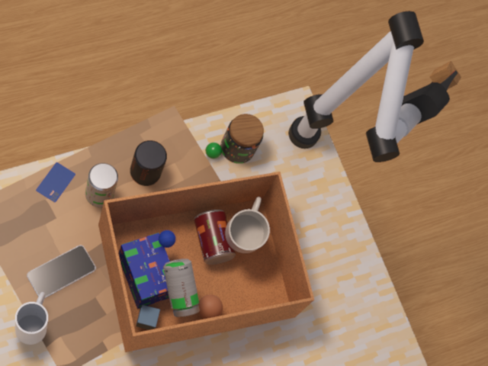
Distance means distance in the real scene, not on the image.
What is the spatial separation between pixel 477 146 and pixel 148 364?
186.8 cm

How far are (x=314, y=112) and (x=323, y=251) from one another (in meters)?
0.33

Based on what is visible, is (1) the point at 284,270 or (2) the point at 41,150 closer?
(1) the point at 284,270

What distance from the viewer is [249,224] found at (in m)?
2.41

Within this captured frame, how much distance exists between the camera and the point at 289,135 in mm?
2597

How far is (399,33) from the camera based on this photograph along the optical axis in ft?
7.00

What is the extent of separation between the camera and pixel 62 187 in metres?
2.44

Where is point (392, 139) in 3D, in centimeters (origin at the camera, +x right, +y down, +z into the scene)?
(31.0, -9.0, 222.6)

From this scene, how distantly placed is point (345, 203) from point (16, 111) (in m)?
1.38

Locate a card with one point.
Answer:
[56,182]

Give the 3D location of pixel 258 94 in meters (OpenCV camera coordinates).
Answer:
(0.052, -0.309, 3.696)

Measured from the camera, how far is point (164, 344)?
93.15 inches

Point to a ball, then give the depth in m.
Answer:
[210,306], 2.358 m

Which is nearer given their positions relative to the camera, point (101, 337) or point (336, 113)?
point (101, 337)

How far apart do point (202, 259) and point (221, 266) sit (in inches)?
1.84

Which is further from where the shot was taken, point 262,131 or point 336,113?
point 336,113

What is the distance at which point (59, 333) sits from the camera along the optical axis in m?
2.33

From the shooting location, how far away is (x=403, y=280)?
3.57 metres

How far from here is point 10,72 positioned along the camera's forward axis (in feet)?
11.61
